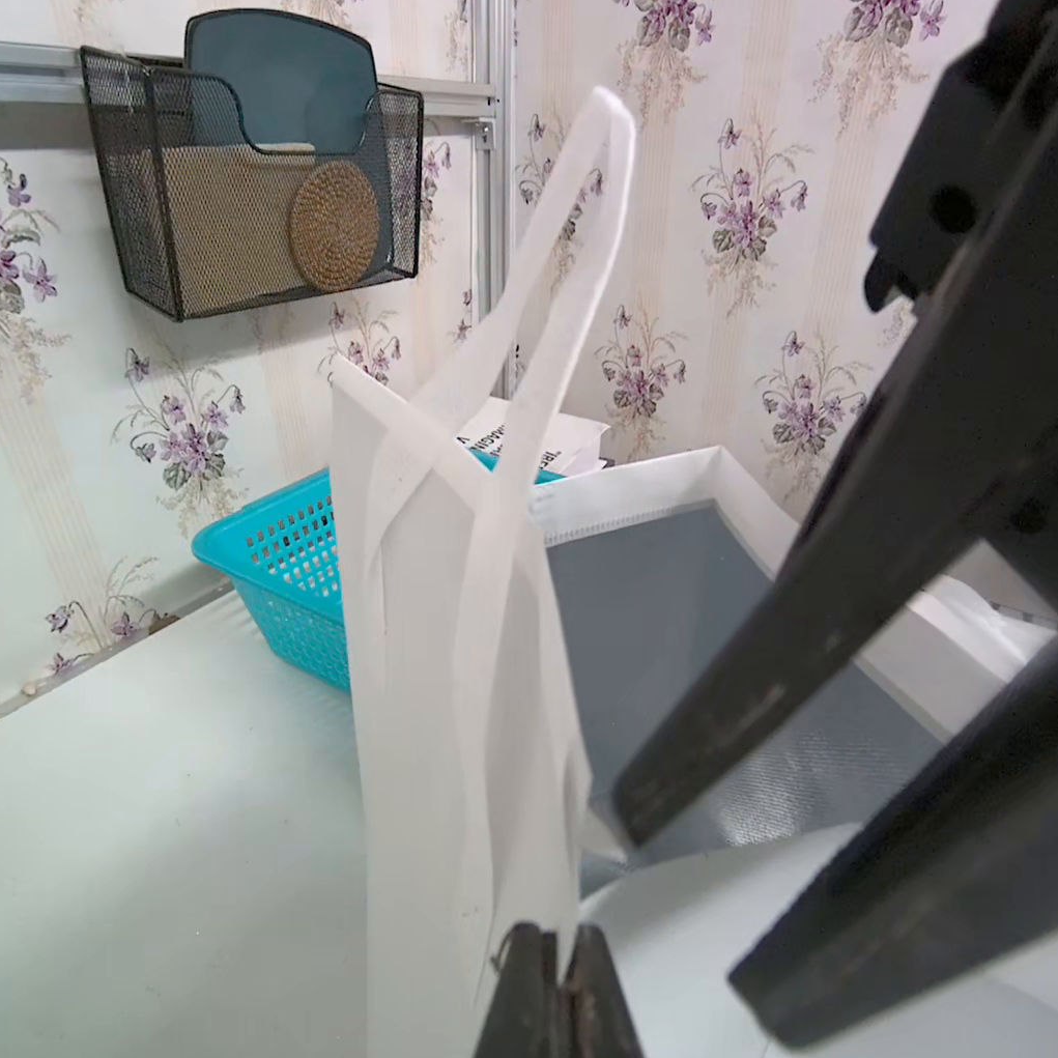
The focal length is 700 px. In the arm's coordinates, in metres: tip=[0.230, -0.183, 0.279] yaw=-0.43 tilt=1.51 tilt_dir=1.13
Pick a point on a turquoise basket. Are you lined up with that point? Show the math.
Turquoise basket: at (303, 603)
Where the gripper would land if it went straight down: (564, 957)
Offset right in the picture ≈ -0.162 m
Offset up in the picture ≈ 0.331 m
Picture right, in the arm's axes = (cos(yaw), sin(yaw)) = (cos(-0.43), sin(-0.43)) = (0.909, -0.417)
Picture up, in the arm's axes = (-sin(yaw), cos(yaw)) = (0.417, 0.909)
Move = offset right · picture right + offset up · picture up = -0.162 · (0.909, -0.417) + 0.331 · (0.417, 0.909) = (-0.009, 0.368) m
Target = tip + move = (0.230, -0.183) + (-0.009, 0.368) = (0.221, 0.185) m
Length of the move = √((-0.009)² + 0.368²) = 0.368 m
Lined up (within 0.02 m)? 0.368 ≥ 0.02, so no
